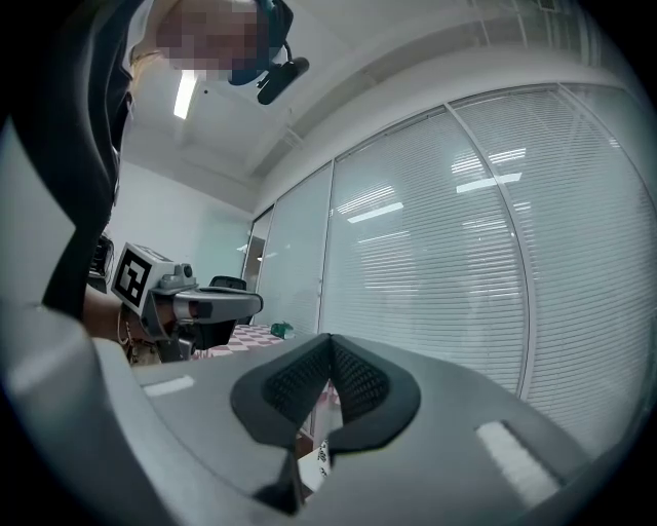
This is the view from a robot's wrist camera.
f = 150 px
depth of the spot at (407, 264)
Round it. About 0.7m
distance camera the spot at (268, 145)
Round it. About 2.3m
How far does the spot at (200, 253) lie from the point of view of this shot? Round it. About 2.1m
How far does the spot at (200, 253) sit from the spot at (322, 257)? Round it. About 2.3m
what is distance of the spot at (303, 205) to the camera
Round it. About 1.6m
